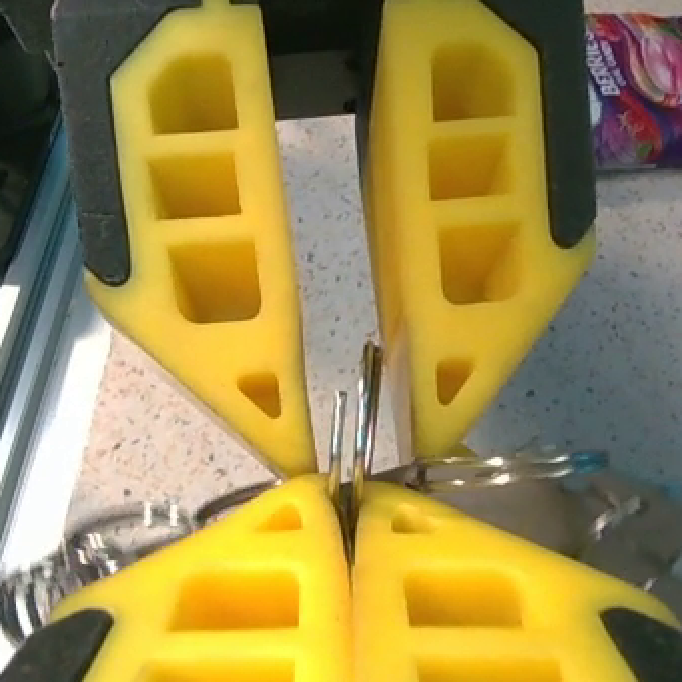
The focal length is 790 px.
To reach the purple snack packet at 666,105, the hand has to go right.
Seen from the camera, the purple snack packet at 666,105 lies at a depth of 44.9cm.
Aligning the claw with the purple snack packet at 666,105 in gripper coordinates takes 18.3cm right and 6.1cm down.
